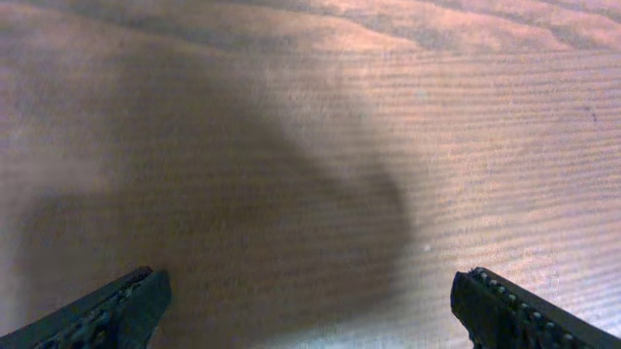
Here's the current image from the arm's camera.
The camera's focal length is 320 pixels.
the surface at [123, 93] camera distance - 4.1 inches
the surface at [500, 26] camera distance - 5.9 inches
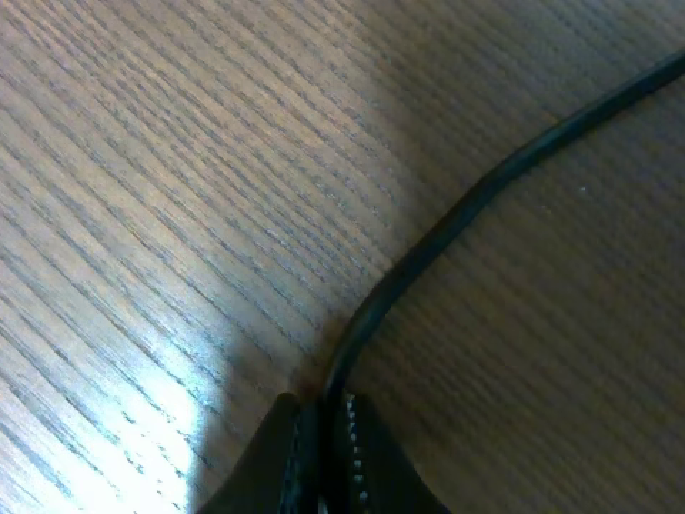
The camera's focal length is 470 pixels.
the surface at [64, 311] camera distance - 3.9 inches
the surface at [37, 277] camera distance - 3.9 inches
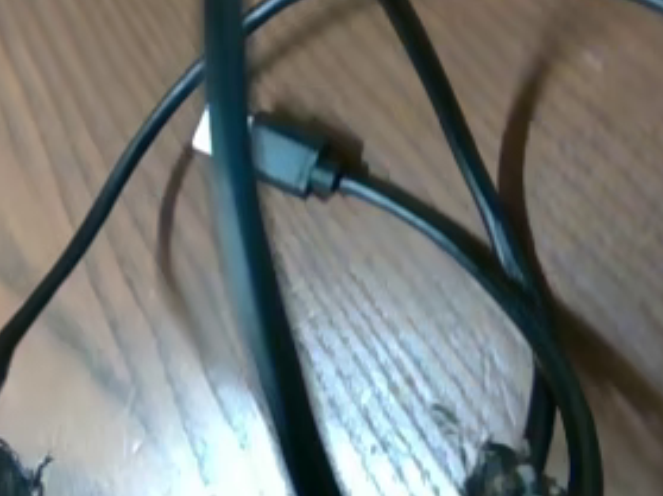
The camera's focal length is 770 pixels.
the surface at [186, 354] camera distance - 7.3 inches
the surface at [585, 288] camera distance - 5.8 inches
